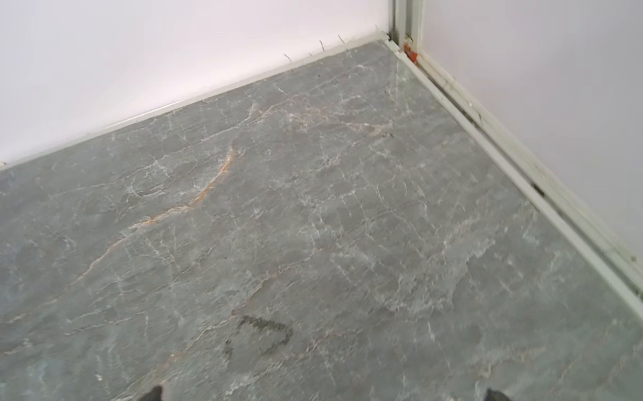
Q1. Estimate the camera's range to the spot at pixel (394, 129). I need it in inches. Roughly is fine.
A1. Looks like 14 inches.

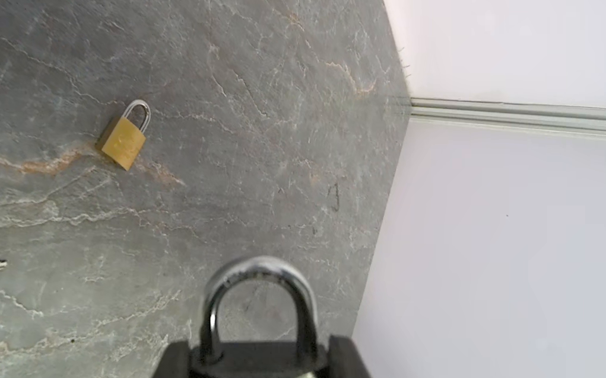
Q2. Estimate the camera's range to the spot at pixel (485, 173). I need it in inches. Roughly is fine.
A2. Looks like 31 inches.

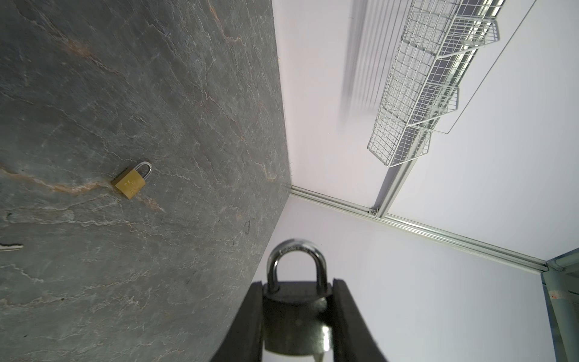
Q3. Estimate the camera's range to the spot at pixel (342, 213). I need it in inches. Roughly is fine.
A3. Looks like 35 inches.

